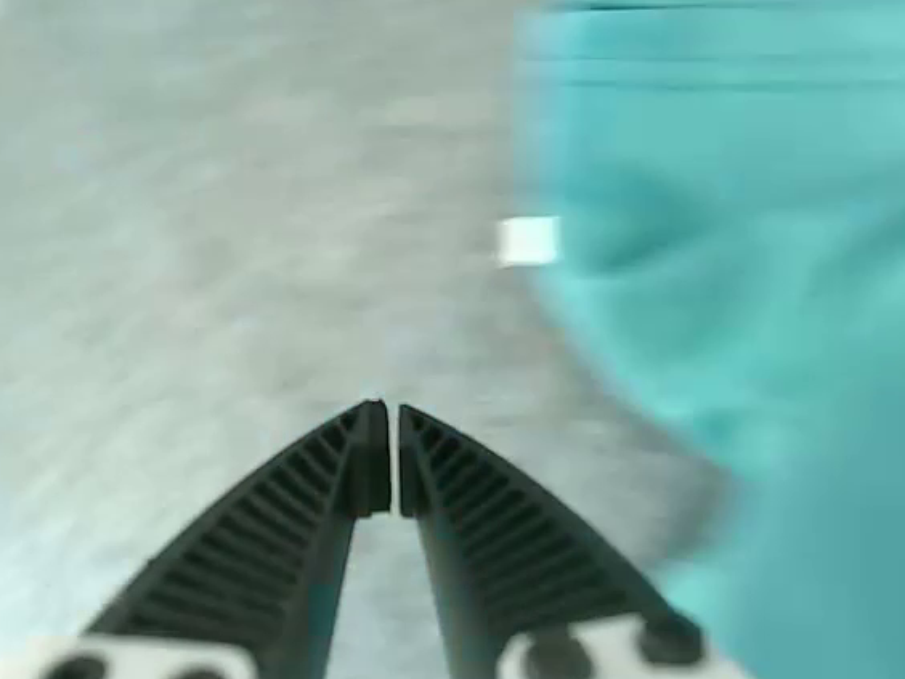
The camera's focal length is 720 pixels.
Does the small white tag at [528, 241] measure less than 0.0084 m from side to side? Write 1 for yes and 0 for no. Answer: 0
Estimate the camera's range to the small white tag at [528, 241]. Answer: around 210 mm
